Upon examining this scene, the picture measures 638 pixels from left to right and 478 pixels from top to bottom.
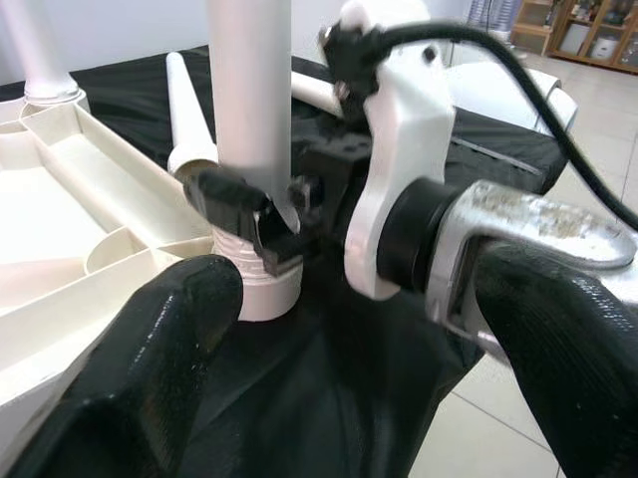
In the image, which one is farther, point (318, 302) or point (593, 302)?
point (318, 302)

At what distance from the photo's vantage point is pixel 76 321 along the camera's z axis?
0.19 meters

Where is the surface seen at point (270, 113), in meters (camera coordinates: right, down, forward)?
(-0.023, -0.055, 0.176)

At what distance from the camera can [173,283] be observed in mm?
75

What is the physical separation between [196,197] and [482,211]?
128 millimetres

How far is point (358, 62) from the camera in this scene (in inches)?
5.46

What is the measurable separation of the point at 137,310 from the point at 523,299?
70 mm

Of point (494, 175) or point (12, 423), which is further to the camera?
point (494, 175)

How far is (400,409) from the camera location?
0.636ft

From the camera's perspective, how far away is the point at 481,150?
1.482ft

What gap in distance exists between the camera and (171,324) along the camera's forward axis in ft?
0.22

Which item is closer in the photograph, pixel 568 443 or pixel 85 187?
pixel 568 443

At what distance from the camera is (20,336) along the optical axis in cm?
18.1

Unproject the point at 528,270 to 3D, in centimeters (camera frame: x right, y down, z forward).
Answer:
(4.0, 0.6, 7.9)

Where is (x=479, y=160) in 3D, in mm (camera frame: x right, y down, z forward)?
(169, -84, 433)

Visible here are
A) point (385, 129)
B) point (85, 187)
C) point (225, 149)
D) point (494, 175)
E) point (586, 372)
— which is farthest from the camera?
point (494, 175)

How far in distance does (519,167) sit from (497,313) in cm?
39.5

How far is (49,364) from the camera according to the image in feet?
0.57

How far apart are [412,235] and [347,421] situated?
0.10 metres

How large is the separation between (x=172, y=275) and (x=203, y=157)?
0.24 meters

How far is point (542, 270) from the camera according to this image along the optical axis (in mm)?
77

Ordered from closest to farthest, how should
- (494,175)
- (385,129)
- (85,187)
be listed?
(385,129) → (85,187) → (494,175)

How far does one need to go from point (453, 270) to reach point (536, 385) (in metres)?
0.07
